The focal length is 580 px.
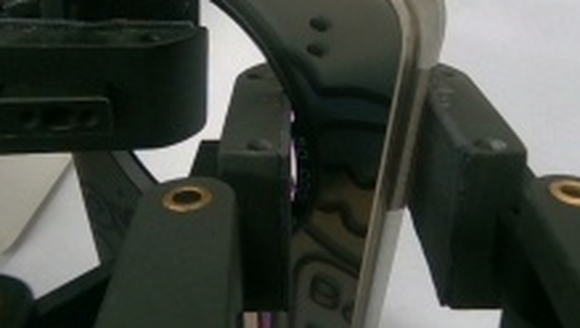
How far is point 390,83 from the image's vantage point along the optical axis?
0.279 feet

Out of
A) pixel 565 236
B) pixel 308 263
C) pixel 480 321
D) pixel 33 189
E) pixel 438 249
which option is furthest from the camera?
pixel 33 189

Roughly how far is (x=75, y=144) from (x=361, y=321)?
0.196ft

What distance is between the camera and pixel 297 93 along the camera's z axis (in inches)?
3.68

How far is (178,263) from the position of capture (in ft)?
0.21

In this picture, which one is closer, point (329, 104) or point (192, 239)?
point (192, 239)

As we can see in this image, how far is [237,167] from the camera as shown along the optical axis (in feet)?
0.26

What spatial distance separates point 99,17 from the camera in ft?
0.35

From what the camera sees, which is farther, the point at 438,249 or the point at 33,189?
the point at 33,189

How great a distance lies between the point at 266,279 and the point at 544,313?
38mm

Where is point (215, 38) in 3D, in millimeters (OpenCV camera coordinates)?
(-42, -71, 322)

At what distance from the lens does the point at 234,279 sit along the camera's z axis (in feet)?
0.21

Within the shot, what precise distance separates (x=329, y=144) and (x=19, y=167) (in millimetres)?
250

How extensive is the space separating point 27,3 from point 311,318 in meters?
0.09

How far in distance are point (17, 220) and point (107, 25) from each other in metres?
0.24

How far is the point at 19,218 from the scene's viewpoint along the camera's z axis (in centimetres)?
30.9

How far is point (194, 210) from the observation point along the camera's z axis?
7.1cm

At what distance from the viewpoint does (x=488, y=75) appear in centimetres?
23.6

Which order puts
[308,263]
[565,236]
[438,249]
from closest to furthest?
1. [565,236]
2. [438,249]
3. [308,263]

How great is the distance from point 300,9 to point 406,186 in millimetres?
34

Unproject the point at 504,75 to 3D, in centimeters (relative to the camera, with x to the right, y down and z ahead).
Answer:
(8.9, -3.7, 23.3)

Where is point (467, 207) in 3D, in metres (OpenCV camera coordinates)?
(0.024, 0.006, 0.078)
